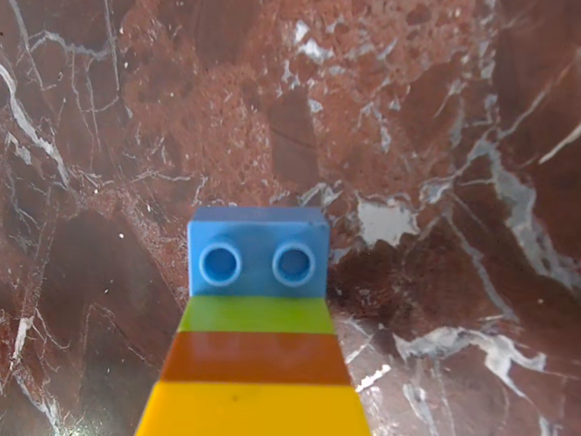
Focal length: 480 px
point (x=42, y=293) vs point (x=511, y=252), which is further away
Point (x=42, y=293)
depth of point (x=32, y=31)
29 cm
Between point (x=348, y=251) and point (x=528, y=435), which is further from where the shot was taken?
Point (x=348, y=251)
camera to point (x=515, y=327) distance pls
14 cm
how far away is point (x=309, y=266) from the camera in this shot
11 cm
